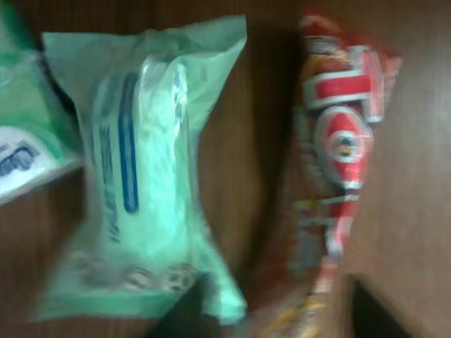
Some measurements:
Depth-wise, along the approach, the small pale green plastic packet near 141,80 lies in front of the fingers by 2 inches.
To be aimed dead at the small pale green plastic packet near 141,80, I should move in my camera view up.
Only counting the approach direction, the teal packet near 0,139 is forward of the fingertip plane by 2 inches.
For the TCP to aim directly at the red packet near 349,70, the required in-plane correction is 1 inch to the right and 2 inches up.
